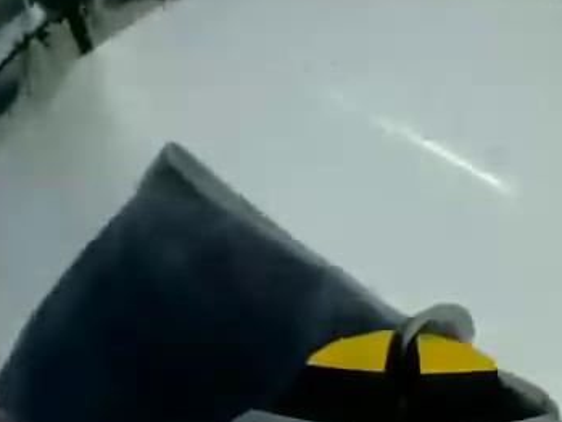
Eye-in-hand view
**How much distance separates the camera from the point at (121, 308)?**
Somewhere near 234 millimeters.

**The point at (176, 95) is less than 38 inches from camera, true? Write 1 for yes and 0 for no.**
1

